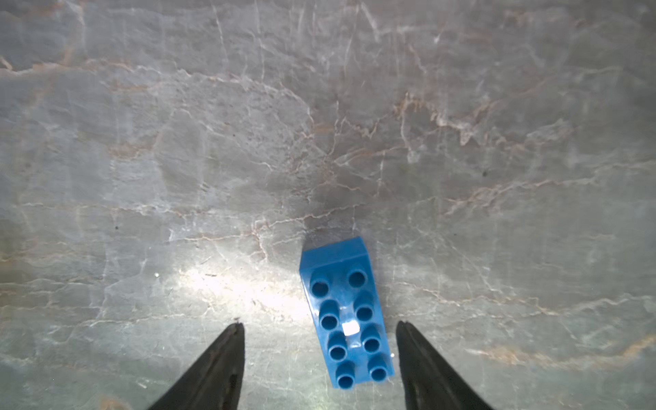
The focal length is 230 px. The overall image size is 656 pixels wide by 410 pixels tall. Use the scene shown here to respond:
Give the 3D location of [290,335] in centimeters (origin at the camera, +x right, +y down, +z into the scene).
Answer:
(-1.7, 6.9, 13.1)

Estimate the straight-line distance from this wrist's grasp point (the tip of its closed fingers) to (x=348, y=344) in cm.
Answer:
1.9

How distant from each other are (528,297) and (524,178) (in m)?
0.063

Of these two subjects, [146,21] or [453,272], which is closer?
[146,21]

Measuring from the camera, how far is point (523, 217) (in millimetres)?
116

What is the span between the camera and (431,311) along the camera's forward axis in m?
0.128

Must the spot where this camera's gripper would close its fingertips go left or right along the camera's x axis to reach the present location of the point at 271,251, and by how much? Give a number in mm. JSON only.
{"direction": "left", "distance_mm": 27}

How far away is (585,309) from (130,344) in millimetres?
258

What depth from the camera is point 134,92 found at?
0.102m

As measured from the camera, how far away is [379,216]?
0.378 ft

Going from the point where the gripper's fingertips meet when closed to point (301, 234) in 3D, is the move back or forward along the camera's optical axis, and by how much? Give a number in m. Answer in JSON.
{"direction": "forward", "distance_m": 0.022}

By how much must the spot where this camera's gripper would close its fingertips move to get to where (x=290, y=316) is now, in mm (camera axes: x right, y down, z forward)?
(-18, 7, 33)

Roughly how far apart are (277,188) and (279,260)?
3.6 centimetres

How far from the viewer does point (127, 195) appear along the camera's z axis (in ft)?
0.367

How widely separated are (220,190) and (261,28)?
6.9 centimetres

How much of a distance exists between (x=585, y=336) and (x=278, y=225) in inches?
7.28

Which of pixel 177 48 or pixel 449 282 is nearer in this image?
pixel 177 48

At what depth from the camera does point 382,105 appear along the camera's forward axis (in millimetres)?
104

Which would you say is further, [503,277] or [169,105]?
[503,277]

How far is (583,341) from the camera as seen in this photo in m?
0.133

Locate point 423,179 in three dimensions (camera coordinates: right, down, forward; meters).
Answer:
(0.050, -0.012, 0.111)

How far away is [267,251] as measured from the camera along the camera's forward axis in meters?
0.119

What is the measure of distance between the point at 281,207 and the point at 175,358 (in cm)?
10.7

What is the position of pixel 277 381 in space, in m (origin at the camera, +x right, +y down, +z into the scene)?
(-0.026, 0.099, 0.138)

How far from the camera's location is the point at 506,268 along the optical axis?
0.401 feet
